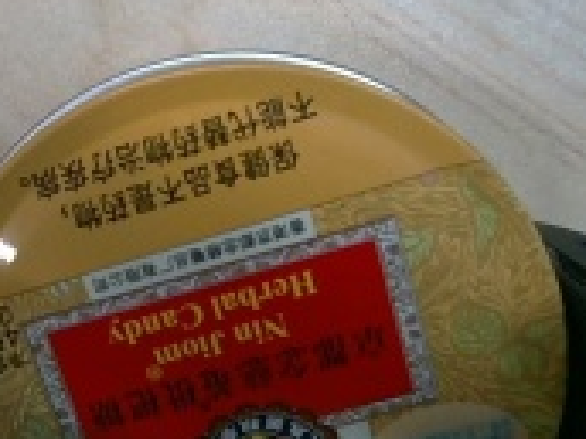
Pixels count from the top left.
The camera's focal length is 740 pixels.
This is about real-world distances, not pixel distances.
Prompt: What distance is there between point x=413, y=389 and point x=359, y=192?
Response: 0.020 meters

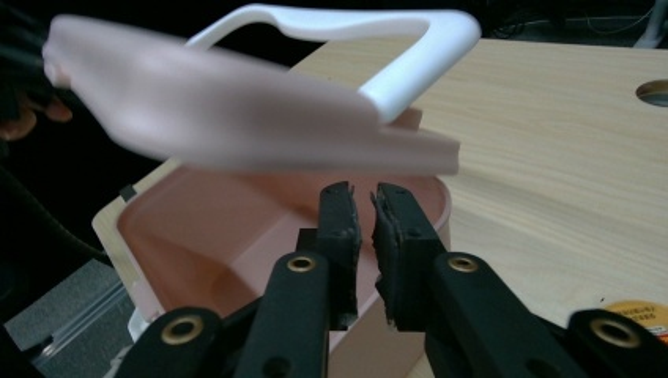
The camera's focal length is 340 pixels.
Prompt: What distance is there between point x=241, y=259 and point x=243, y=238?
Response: 0.023 meters

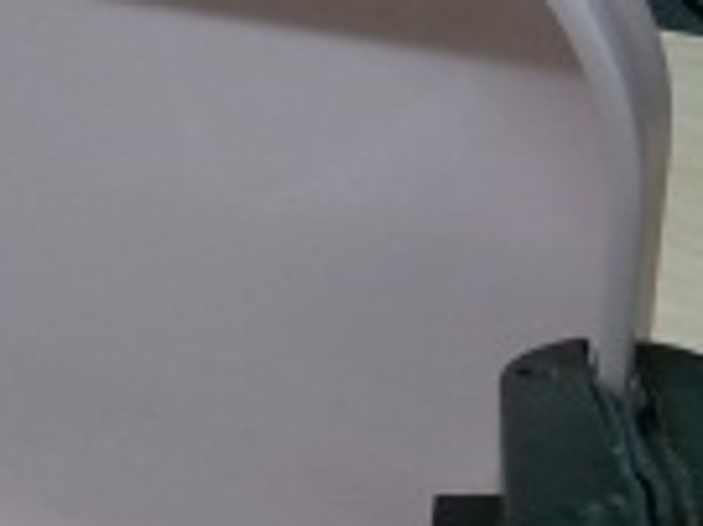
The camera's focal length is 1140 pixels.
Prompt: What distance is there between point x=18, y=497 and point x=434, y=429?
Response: 0.094 meters

